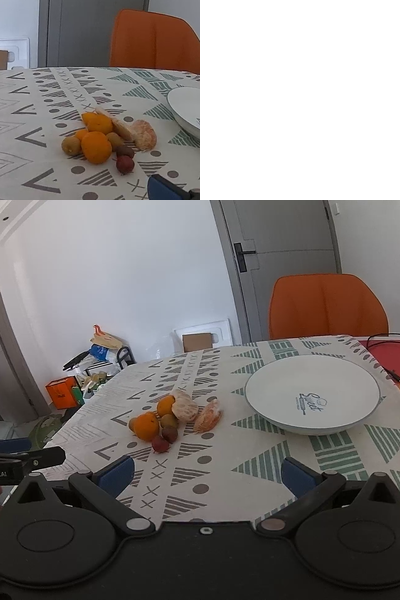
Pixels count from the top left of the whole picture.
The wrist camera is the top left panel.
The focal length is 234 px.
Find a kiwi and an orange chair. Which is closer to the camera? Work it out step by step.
Kiwi: pixel (70, 145), depth ≈ 31.1 cm
Orange chair: pixel (158, 43), depth ≈ 90.9 cm
Comparison: 31.1 < 90.9
Closer: kiwi
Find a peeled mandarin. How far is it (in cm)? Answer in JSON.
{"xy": [144, 135], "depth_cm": 35.2}
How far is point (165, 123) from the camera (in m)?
0.406
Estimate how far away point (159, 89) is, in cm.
53.5
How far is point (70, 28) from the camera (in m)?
1.688
